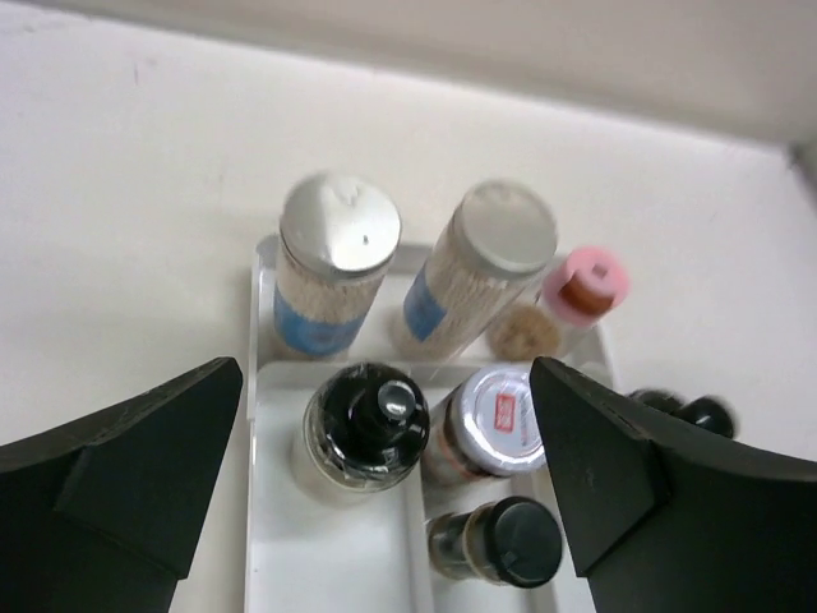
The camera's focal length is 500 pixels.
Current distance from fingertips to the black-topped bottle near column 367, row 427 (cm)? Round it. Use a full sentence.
The separation between the fingertips and the black-topped bottle near column 367, row 427 measures 7 centimeters.
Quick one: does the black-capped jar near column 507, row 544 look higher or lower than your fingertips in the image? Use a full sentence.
The black-capped jar near column 507, row 544 is lower in the image.
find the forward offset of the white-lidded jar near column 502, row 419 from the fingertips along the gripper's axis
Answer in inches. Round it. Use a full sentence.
The forward offset of the white-lidded jar near column 502, row 419 from the gripper's fingertips along the gripper's axis is 2 inches.
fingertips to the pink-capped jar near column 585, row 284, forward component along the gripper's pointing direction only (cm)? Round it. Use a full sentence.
The along-axis distance from the fingertips to the pink-capped jar near column 585, row 284 works out to 14 centimeters.
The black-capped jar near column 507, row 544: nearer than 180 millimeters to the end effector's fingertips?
Yes
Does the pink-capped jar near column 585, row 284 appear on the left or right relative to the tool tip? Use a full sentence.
To bring the tool in line with the pink-capped jar near column 585, row 284, nudge it right.
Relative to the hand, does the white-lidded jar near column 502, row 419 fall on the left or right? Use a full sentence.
Measured against the claw, the white-lidded jar near column 502, row 419 lies right.
